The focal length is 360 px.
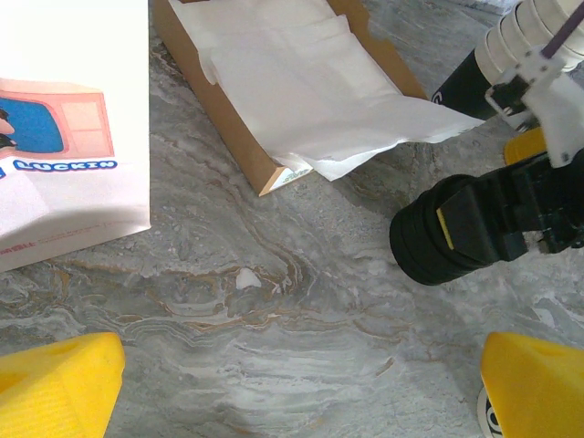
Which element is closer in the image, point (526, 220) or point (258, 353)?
point (526, 220)

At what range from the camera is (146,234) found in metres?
0.286

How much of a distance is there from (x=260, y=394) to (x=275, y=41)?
0.341 m

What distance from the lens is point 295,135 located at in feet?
1.052

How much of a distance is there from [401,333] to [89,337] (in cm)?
30.8

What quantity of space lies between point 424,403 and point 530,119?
0.836 feet

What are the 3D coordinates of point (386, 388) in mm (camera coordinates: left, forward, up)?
(-80, 317, -150)

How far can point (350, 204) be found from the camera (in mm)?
372

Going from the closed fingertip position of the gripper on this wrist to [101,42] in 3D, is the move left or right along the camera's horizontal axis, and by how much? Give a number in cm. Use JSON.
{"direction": "left", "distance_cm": 6.2}

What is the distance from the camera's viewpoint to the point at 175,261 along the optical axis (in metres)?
0.287

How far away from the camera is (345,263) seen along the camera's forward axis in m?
0.346

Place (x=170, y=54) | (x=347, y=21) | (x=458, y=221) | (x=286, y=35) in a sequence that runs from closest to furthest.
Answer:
(x=458, y=221), (x=170, y=54), (x=286, y=35), (x=347, y=21)

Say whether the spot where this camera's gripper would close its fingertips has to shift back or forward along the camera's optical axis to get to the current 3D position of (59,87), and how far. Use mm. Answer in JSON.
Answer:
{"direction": "forward", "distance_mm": 29}

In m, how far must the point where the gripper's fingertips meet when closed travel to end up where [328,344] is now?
0.231

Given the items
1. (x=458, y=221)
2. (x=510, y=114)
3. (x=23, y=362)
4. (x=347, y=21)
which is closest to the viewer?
(x=23, y=362)

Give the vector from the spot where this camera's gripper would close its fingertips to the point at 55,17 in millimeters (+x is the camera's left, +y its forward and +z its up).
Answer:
(68, 6, 91)

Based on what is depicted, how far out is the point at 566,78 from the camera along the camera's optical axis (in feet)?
0.764

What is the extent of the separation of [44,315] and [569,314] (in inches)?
21.74

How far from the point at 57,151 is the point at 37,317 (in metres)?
0.146

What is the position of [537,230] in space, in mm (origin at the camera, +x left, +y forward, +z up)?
(-154, 225, -7)

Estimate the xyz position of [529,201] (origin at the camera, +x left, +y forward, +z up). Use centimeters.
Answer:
(-14.7, 22.4, 1.2)

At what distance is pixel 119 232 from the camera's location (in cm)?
26.7

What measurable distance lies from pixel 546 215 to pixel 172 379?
27.5 centimetres

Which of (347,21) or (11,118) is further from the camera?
(347,21)

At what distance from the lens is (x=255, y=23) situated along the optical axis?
14.86 inches

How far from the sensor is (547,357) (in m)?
0.074

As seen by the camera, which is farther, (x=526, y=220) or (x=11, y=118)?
(x=526, y=220)
